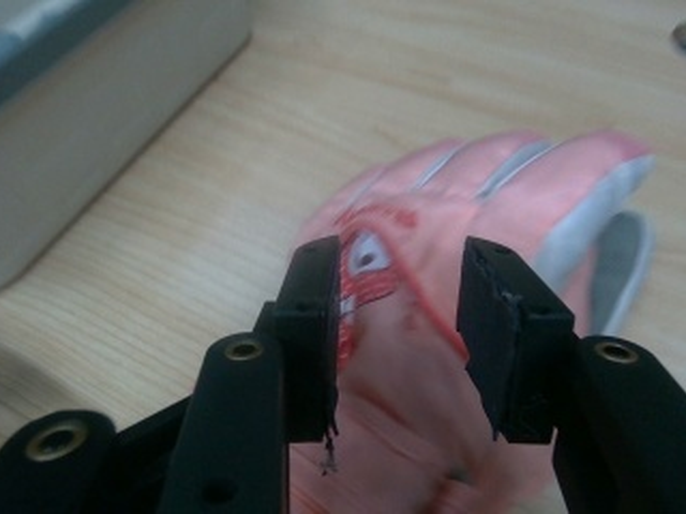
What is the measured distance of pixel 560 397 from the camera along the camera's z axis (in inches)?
2.86

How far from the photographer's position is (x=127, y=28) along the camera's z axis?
224mm

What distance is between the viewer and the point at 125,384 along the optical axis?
0.202 meters

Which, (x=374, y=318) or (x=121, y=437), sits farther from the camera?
(x=374, y=318)

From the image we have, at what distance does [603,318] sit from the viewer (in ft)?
0.582

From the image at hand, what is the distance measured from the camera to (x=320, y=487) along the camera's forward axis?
0.160 m

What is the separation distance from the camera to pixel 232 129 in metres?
0.278

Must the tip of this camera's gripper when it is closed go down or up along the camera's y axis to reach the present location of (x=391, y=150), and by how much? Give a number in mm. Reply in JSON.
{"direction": "up", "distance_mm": 66}

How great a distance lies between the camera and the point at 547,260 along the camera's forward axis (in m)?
0.144

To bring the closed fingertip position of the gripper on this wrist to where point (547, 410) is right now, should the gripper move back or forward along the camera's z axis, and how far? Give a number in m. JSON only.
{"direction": "back", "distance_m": 0.036}

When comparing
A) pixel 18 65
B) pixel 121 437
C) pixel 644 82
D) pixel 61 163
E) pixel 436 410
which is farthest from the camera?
pixel 644 82

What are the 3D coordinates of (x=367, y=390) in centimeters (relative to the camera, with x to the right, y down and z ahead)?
(0.8, 4.5, 15.6)

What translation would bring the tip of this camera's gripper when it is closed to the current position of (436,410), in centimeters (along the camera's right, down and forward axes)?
(1.7, 4.0, 2.9)

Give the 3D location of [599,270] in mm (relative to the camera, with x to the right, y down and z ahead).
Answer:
(104, 6, 185)

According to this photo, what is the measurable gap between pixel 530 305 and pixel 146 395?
17.6 centimetres

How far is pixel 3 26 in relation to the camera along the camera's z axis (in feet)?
1.114

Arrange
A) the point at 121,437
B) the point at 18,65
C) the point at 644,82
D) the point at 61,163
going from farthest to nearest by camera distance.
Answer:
the point at 644,82 → the point at 61,163 → the point at 18,65 → the point at 121,437

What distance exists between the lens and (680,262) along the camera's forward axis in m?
0.214

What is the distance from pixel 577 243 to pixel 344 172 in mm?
137

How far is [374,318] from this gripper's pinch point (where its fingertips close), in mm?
44

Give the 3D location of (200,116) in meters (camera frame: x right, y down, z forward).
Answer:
(-0.086, -0.086, 0.285)

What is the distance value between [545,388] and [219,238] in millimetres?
191

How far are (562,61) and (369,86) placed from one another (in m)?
0.125

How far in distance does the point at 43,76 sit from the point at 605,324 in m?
0.248

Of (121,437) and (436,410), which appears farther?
(436,410)
